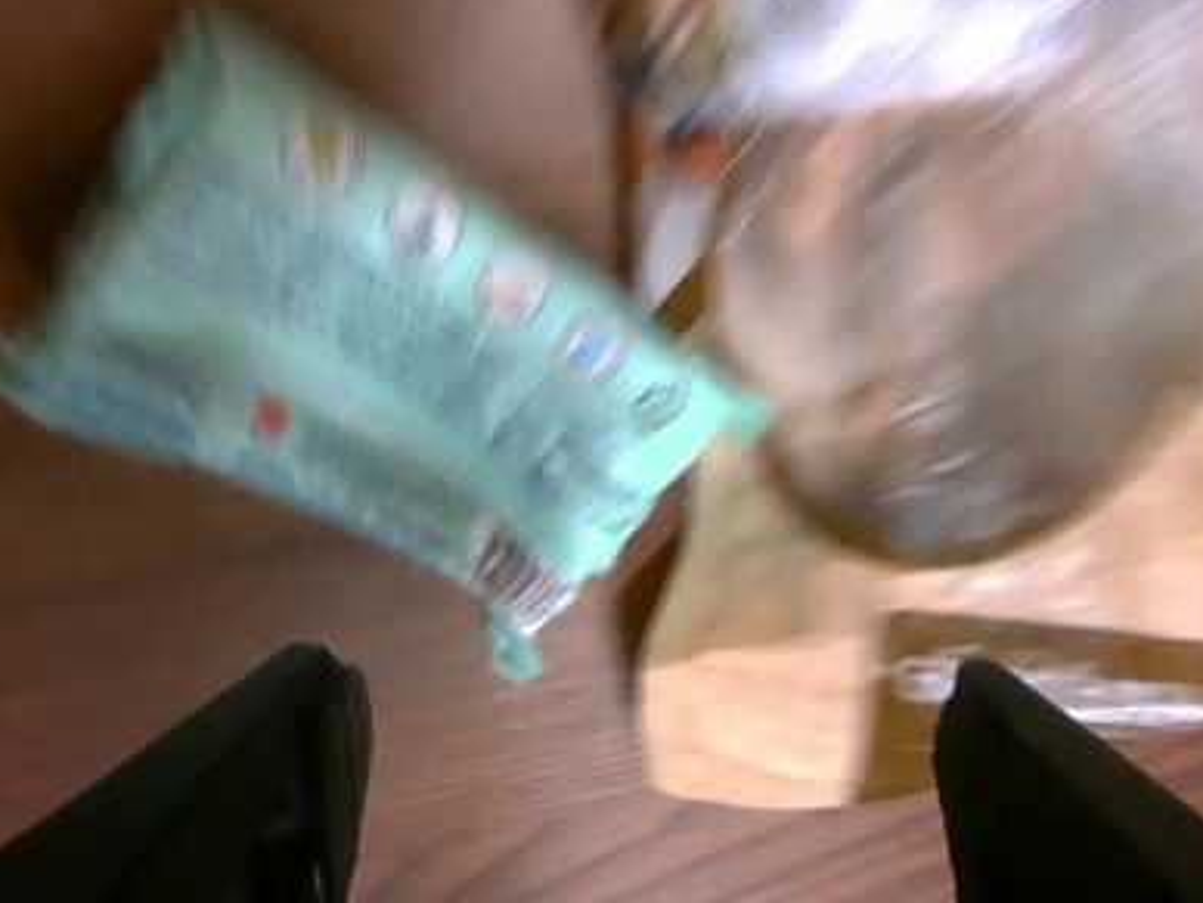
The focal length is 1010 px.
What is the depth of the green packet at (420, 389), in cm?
17.8
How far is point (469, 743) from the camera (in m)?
0.232
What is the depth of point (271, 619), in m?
0.211
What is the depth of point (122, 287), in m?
0.152
